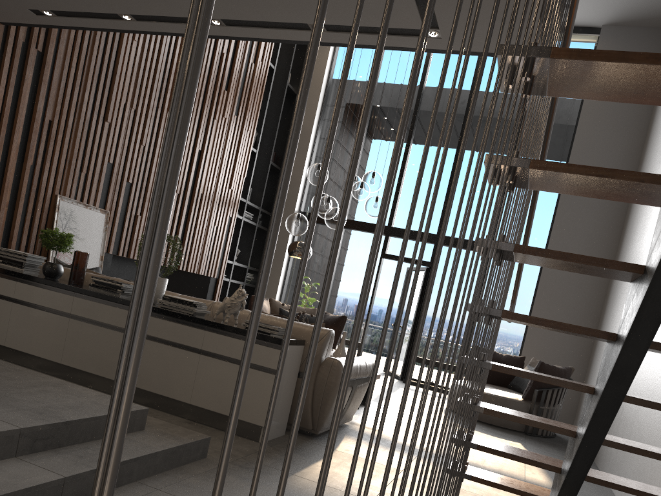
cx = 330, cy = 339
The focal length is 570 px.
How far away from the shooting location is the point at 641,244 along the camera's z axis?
6240 mm

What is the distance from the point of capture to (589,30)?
857 centimetres

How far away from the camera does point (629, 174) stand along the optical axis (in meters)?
1.65

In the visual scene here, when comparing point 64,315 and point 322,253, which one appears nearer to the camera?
point 64,315

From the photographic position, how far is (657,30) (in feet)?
26.9

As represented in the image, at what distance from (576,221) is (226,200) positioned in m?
5.26

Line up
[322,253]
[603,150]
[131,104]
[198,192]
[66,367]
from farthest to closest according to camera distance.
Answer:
[322,253] > [603,150] > [198,192] > [131,104] > [66,367]

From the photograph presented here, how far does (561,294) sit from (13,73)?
7.43 metres

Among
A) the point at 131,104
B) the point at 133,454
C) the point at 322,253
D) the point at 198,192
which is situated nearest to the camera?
the point at 133,454

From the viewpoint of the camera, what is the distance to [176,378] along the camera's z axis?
3.90m

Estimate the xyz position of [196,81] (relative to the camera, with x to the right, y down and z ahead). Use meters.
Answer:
(-0.06, -0.12, 0.26)

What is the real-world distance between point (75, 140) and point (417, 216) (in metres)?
5.64

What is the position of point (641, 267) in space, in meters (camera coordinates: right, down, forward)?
(1.02, -0.24, 1.85)

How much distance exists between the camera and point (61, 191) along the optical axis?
5592 mm

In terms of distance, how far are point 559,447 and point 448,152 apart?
17.7 feet

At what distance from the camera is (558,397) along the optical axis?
6.80m

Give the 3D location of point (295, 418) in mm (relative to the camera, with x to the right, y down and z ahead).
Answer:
(-30, 68, 484)

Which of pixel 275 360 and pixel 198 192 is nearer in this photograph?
pixel 275 360

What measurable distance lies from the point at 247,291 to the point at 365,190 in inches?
200

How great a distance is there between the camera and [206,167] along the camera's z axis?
7730 millimetres

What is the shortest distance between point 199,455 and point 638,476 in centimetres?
300

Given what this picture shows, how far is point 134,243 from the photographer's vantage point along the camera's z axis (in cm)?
671
